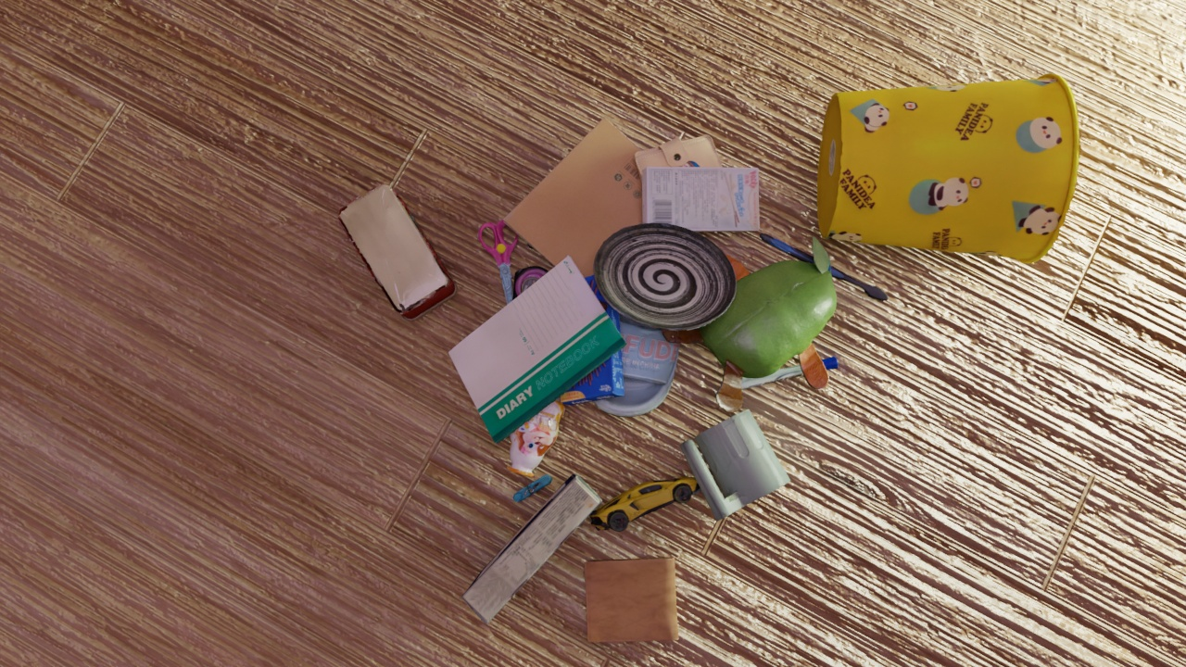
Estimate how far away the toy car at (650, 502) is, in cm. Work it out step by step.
Edges: (592, 524), (694, 478)
Physical size ~ 14.0 cm
Apparent size = sqrt((694 - 592)**2 + (524 - 478)**2) = 112 px
Focal length ~ 850 px
Depth = focal length * physical size / apparent size = 850 * 14.0 / 112 = 106.2 cm
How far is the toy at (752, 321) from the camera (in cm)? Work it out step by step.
Edges: (669, 340), (836, 294)
Physical size ~ 22.1 cm
Apparent size = sqrt((836 - 669)**2 + (340 - 294)**2) = 173 px
Depth = focal length * physical size / apparent size = 850 * 22.1 / 173 = 108.6 cm
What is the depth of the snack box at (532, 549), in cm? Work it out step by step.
Edges: (589, 485), (472, 609)
Physical size ~ 20.1 cm
Apparent size = sqrt((589 - 472)**2 + (609 - 485)**2) = 170 px
Depth = focal length * physical size / apparent size = 850 * 20.1 / 170 = 100.5 cm
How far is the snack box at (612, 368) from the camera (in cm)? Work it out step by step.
Edges: (594, 277), (566, 403)
Physical size ~ 16.4 cm
Apparent size = sqrt((594 - 566)**2 + (403 - 277)**2) = 129 px
Depth = focal length * physical size / apparent size = 850 * 16.4 / 129 = 108.1 cm
